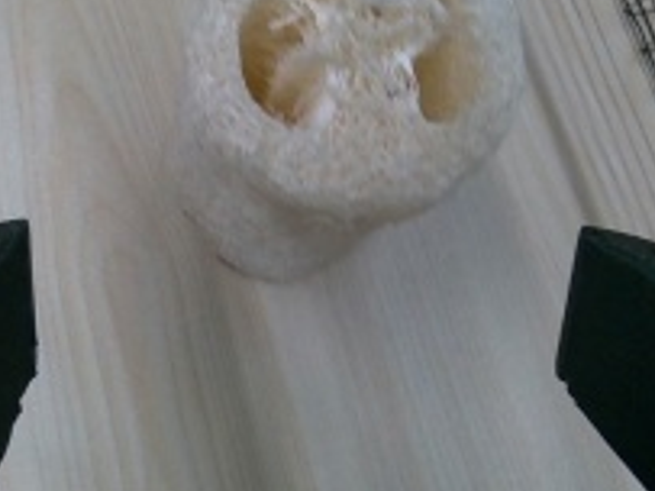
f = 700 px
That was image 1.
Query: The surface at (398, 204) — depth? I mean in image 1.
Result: 13.2 cm
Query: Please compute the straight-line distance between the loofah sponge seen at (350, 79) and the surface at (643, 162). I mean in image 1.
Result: 13.3 cm
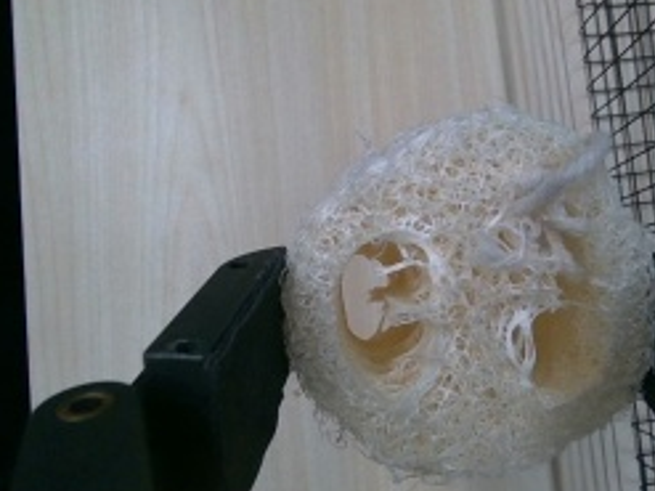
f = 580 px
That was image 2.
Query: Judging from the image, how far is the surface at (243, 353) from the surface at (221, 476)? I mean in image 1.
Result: 3.2 cm
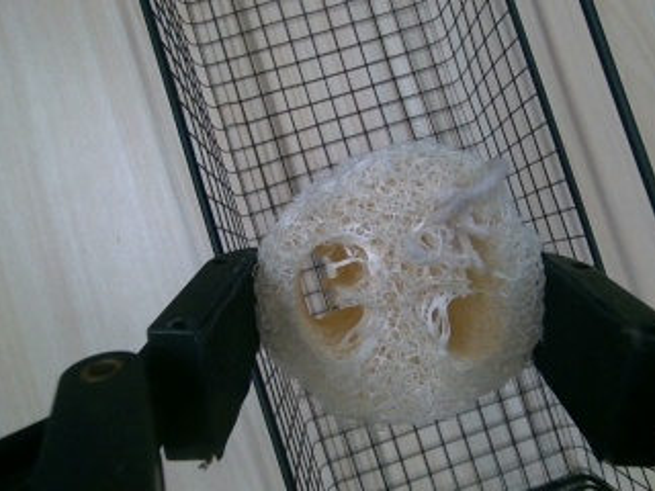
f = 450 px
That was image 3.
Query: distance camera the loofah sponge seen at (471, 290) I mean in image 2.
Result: 8.0 cm
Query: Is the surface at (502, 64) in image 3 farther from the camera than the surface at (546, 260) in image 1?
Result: yes
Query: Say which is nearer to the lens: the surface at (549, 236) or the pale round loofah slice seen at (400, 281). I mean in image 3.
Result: the pale round loofah slice seen at (400, 281)
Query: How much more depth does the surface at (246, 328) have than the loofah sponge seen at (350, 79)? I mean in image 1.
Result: 6.2 cm
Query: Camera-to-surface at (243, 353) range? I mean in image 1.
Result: 19.0 cm
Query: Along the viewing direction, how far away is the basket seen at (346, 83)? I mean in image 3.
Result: 26.0 cm
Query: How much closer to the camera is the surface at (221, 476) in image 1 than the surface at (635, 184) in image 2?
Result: 5.4 cm
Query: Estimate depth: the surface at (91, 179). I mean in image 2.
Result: 25.6 cm
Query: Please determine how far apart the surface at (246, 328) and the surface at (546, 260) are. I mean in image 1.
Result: 8.9 cm
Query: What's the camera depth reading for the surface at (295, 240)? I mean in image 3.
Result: 8.5 cm
